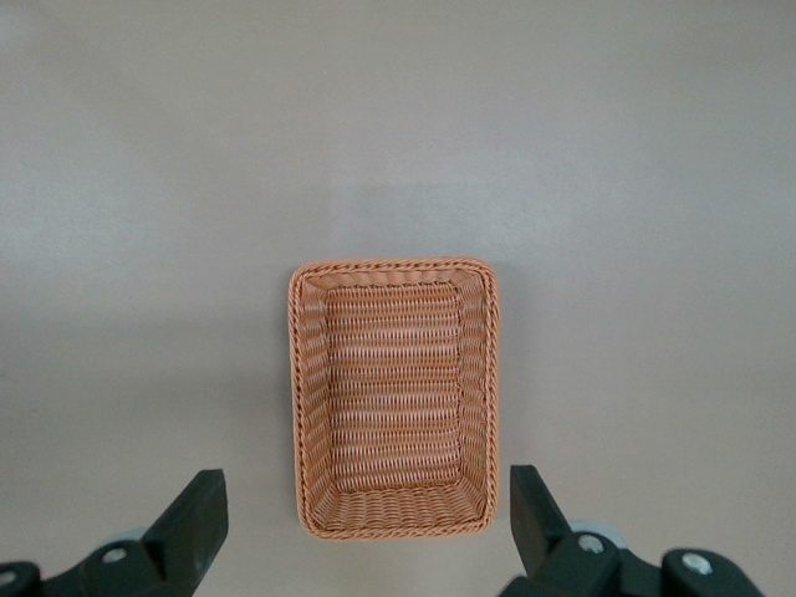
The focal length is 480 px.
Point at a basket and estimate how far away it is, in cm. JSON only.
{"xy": [393, 338], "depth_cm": 62.2}
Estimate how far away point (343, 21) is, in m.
0.589
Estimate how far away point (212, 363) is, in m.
0.626
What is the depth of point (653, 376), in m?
0.635
